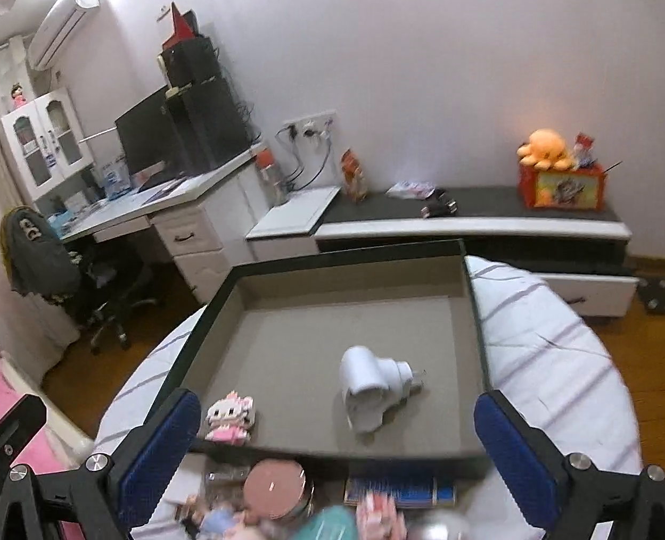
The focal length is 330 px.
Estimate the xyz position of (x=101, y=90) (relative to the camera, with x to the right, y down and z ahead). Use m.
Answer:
(-1.464, -1.198, 1.478)

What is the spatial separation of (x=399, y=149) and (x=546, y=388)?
4.045 feet

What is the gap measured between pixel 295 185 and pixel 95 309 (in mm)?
1368

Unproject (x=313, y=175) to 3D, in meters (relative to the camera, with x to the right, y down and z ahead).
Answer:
(-0.086, -0.440, 1.479)

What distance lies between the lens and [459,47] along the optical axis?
949mm

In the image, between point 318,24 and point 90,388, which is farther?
point 90,388

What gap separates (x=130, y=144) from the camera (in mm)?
1471

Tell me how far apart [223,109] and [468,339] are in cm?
134.3

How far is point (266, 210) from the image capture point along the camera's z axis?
4.781ft

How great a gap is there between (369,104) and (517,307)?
1.16 meters

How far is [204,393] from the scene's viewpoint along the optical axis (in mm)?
311

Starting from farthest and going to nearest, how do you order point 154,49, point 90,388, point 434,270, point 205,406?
point 90,388 → point 154,49 → point 434,270 → point 205,406

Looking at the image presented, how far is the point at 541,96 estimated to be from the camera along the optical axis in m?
0.94

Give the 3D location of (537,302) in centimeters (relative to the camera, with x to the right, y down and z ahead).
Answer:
(21.5, 3.0, 29.5)

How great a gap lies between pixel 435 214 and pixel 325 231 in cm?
41.0

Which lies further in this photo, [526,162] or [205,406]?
[526,162]

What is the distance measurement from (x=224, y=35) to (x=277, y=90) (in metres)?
0.39

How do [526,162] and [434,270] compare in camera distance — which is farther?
[526,162]

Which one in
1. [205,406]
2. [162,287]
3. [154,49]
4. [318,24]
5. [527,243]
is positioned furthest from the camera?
[162,287]

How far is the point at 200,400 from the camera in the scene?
0.30m

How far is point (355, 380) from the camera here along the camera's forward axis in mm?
227

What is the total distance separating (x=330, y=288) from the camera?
0.40 m

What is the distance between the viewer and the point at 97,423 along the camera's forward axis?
120.4cm
